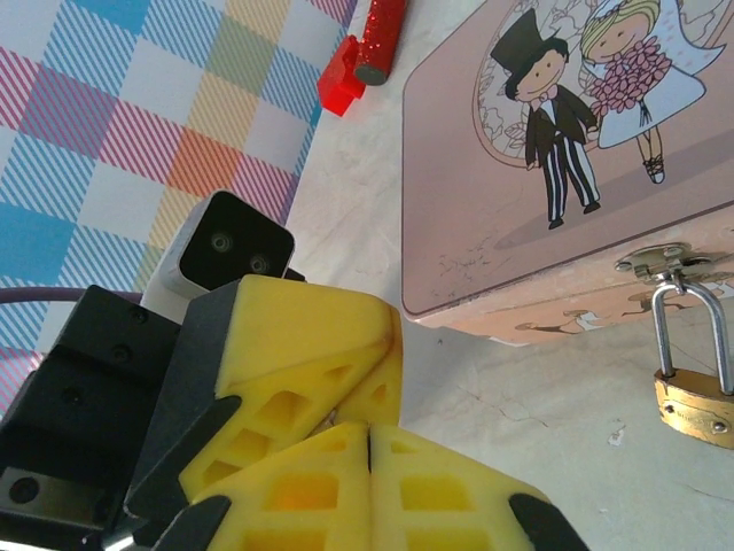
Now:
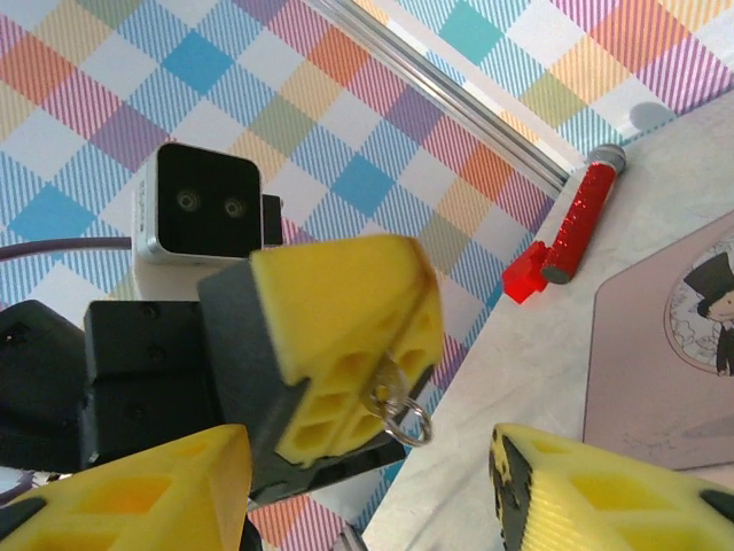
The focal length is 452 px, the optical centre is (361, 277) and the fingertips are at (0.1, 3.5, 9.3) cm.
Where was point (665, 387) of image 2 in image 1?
[476, 193]
